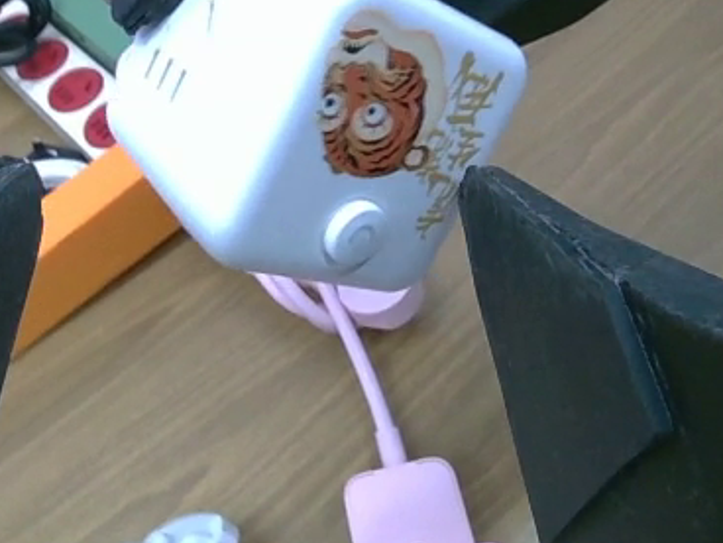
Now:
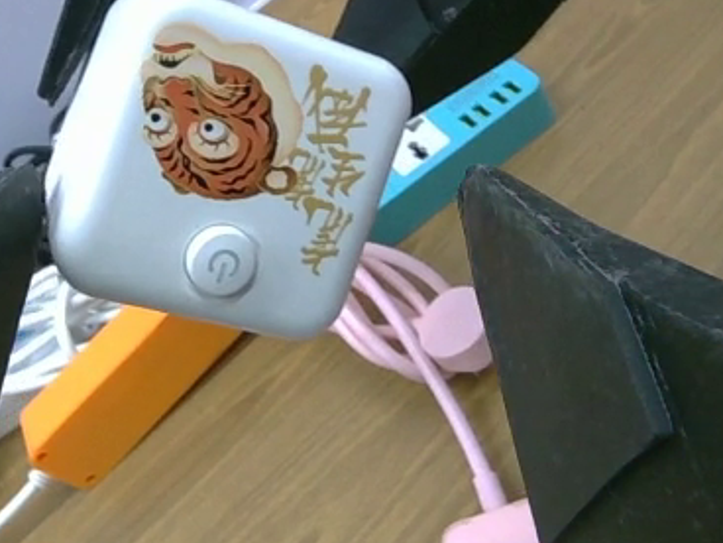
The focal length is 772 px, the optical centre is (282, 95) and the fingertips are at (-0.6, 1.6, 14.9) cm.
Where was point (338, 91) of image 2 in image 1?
[480, 75]
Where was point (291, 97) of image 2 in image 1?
[443, 81]
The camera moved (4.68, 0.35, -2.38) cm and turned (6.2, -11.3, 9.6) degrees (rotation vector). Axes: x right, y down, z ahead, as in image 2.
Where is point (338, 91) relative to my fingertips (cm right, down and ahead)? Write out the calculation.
In image 1: (480, 75)
Lens distortion: small
With the camera's turn undone = (480, 75) rotated by (-6.2, 11.3, -9.6) degrees = (653, 111)
Parallax in x = 653 − 338 = 315 px
Pixels from centre = 653 − 282 = 371 px
Depth = (focal length × move right − pixels from centre × move ahead) / parallax = (772 × 4.68 − 371 × (-2.38)) / 315 = (3612.96 − (-882.98)) / 315 = 4495.94 / 315 = 14.3 cm
Right of the camera = (x − centre x) × depth / focal length = (338 − 282) × 14.3 / 772 = 1.0 cm
Down from the camera = (y − centre y) × depth / focal length = (91 − 95) × 14.3 / 772 = -0.1 cm
From the fingertips = (right, down, depth) − fingertips = (1.0, -0.1, 14.3) − (-0.6, 1.6, 14.9) = (1.6, -1.7, -0.6) cm
Is that point where the fingertips would close? maybe
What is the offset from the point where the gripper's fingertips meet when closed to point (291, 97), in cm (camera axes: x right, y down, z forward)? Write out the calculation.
In image 1: (443, 81)
Lens distortion: small
With the camera's turn undone = (443, 81) rotated by (-6.2, 11.3, -9.6) degrees = (613, 125)
Parallax in x = 613 − 291 = 322 px
Pixels from centre = 613 − 282 = 331 px
Depth = (focal length × move right − pixels from centre × move ahead) / parallax = (772 × 4.68 − 331 × (-2.38)) / 322 = (3612.96 − (-787.78)) / 322 = 4400.74 / 322 = 13.7 cm
Right of the camera = (x − centre x) × depth / focal length = (291 − 282) × 13.7 / 772 = 0.2 cm
Down from the camera = (y − centre y) × depth / focal length = (97 − 95) × 13.7 / 772 = 0.0 cm
From the fingertips = (right, down, depth) − fingertips = (0.2, 0.0, 13.7) − (-0.6, 1.6, 14.9) = (0.8, -1.6, -1.2) cm
Is that point where the fingertips would close? no
